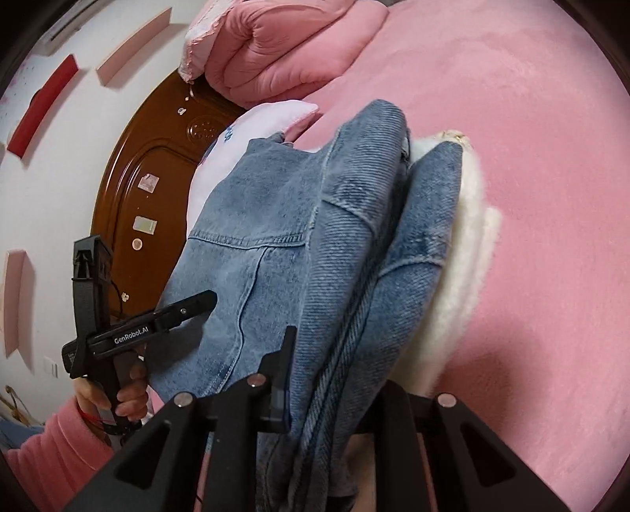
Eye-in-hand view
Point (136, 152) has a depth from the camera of 51.6 cm.
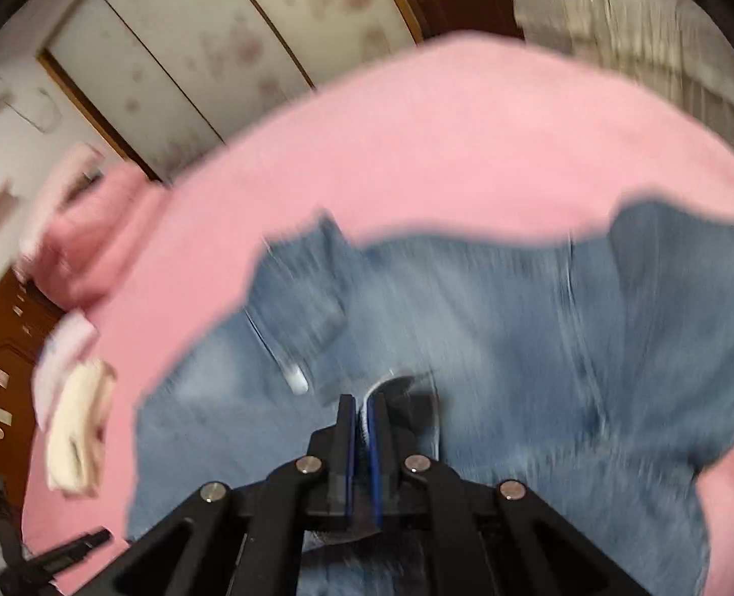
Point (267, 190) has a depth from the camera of 56.7 cm.
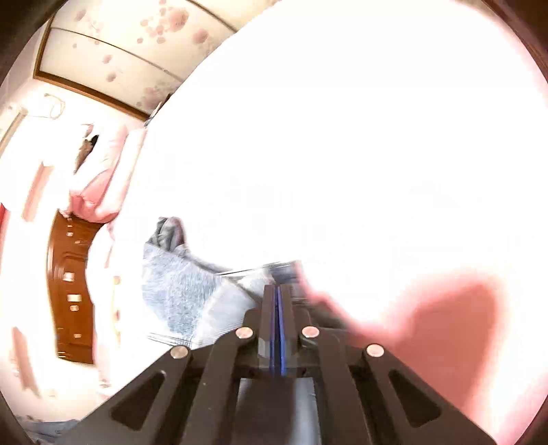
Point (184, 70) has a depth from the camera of 131.2 cm.
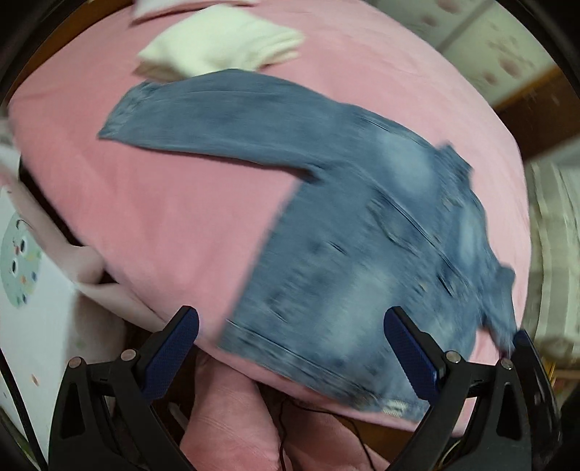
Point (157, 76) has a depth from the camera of 30.7 cm.
